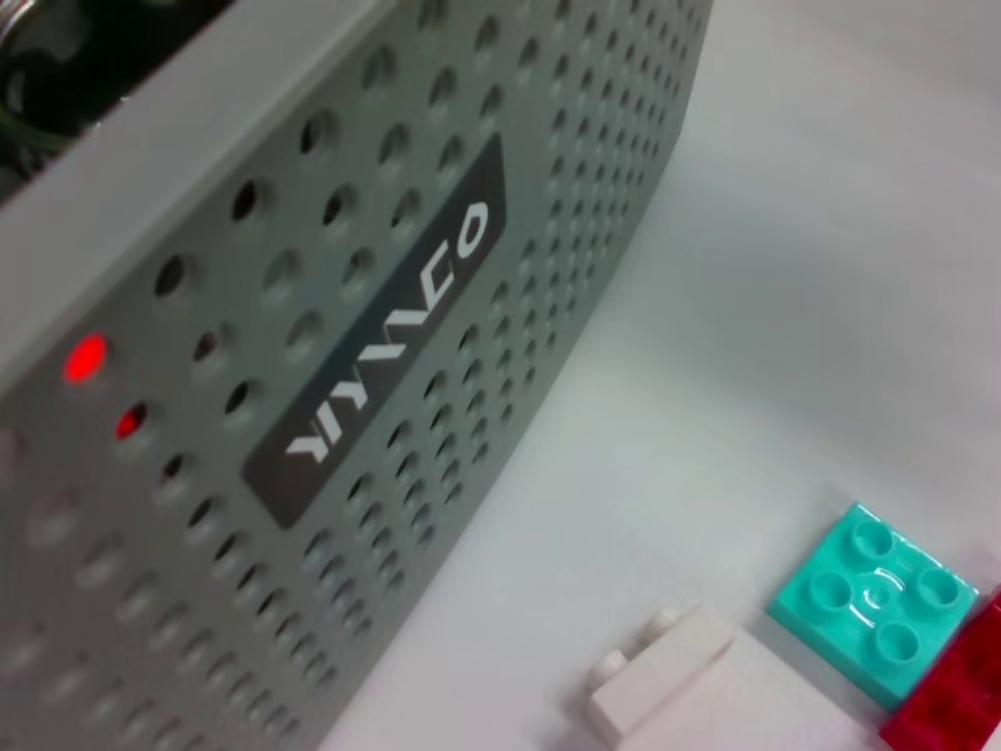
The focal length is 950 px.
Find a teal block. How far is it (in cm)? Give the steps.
Location: (871, 598)
Edge pixels: (828, 661), (919, 550)
Span in pixels = sqrt((919 - 828)^2 + (661 - 550)^2) = 144 px
Real span ≈ 3.1 cm
Distance = focal length * real span / span in pixels = 950 * 3.1 / 144 = 20.5 cm
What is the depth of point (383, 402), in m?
0.13
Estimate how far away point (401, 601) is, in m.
0.18
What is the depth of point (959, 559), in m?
0.22
